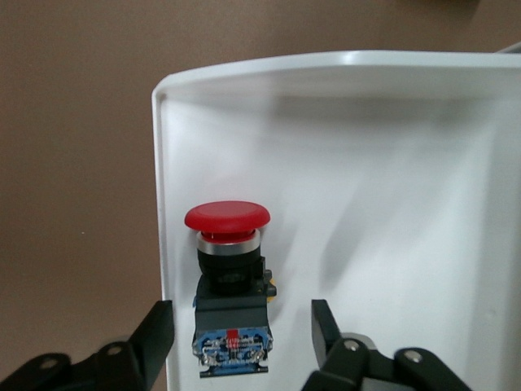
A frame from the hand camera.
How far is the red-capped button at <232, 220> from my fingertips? 2.2 in
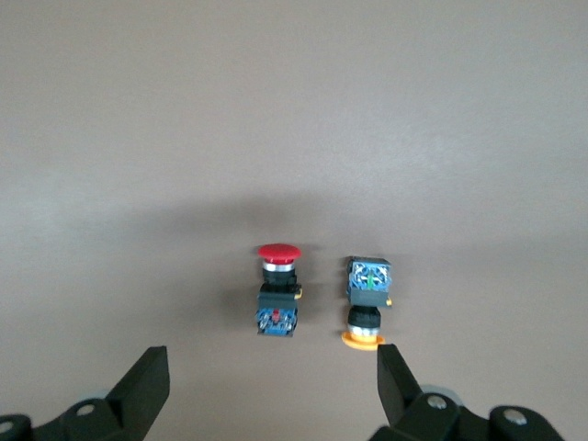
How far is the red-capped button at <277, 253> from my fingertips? 5.9 in
